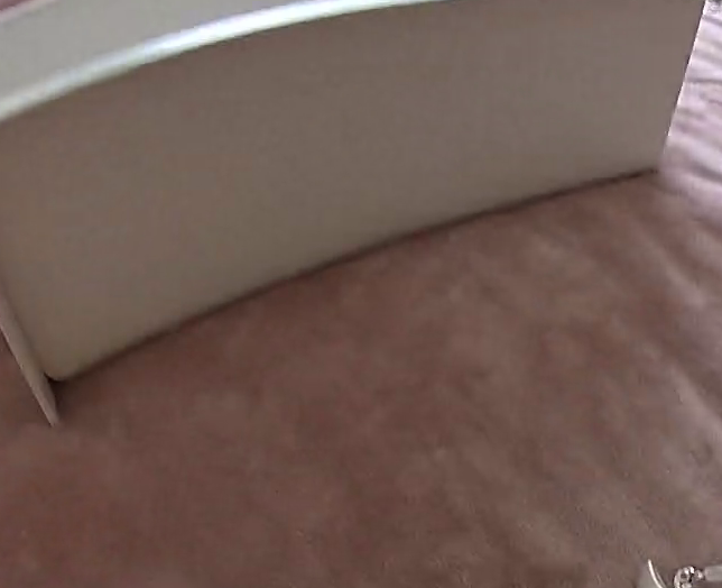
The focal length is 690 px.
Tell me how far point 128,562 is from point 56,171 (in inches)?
4.12

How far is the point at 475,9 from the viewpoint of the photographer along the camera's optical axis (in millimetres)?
206

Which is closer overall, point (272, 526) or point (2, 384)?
point (272, 526)

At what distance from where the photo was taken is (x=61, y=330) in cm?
20.8

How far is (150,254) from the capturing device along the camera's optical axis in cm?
21.0

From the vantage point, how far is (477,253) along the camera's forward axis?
0.812 feet

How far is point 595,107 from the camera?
0.865 ft

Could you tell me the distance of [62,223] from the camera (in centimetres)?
18.6

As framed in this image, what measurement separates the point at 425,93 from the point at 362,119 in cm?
2.3

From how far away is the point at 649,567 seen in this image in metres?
0.14

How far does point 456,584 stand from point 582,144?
194 mm

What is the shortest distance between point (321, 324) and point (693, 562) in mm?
133

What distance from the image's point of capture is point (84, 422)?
0.20 meters

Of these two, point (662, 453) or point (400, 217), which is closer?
point (662, 453)

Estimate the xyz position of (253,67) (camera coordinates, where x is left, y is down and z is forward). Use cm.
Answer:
(3.2, -6.5, 18.6)

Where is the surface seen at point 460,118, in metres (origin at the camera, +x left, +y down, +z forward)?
(-0.032, -0.063, 0.236)

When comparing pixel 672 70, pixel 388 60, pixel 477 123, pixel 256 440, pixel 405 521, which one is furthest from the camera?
pixel 672 70

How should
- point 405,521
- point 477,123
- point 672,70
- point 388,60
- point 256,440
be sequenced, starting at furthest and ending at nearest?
point 672,70
point 477,123
point 388,60
point 256,440
point 405,521

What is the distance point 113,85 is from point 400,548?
140 mm

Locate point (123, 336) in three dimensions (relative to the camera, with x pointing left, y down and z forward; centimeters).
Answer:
(7.9, 1.0, 22.1)

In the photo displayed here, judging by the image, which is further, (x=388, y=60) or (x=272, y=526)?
(x=388, y=60)

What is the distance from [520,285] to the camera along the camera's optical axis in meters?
0.23

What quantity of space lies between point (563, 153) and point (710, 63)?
26.7cm
